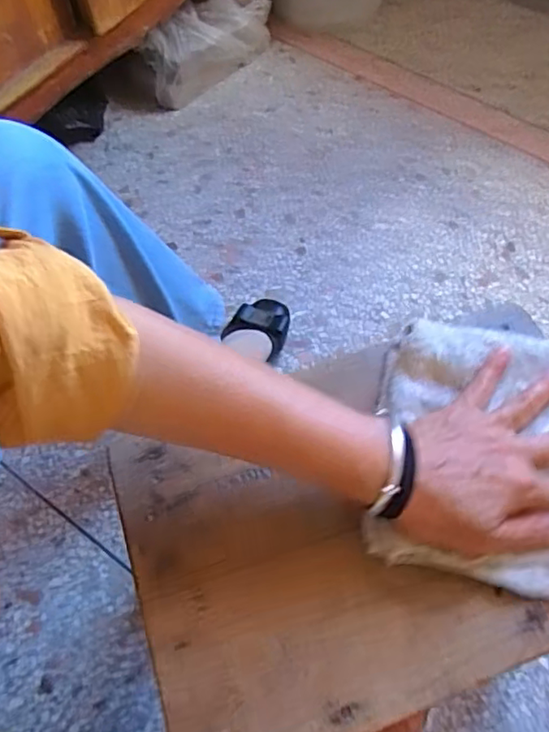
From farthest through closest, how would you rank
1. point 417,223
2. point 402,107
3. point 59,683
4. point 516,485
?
1. point 402,107
2. point 417,223
3. point 59,683
4. point 516,485

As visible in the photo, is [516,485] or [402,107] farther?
[402,107]

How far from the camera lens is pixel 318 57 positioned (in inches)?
42.52

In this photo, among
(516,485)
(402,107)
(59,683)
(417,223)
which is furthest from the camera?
(402,107)

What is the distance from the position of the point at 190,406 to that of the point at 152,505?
0.114 meters

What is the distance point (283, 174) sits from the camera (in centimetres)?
93.9

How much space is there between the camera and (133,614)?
675 mm

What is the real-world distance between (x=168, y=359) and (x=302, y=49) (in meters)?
1.016

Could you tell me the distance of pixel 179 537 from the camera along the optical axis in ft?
1.235

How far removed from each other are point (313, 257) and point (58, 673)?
59.7 cm

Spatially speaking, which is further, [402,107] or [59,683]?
[402,107]

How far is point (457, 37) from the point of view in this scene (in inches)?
43.78

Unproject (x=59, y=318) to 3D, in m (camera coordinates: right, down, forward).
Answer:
(-0.096, -0.025, 0.266)

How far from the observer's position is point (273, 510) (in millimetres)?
383

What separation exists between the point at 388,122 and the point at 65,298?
889 mm

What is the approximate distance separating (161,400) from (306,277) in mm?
593

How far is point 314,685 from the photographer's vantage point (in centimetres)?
34.7

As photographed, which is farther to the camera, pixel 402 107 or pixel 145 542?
pixel 402 107

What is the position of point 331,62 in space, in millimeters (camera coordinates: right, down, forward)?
(111, -595, 1078)

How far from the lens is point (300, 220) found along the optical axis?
0.901 m

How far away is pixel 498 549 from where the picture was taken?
0.350 meters

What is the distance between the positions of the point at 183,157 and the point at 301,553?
30.04 inches

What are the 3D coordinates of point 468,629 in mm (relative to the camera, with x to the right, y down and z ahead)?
(110, 144, 355)
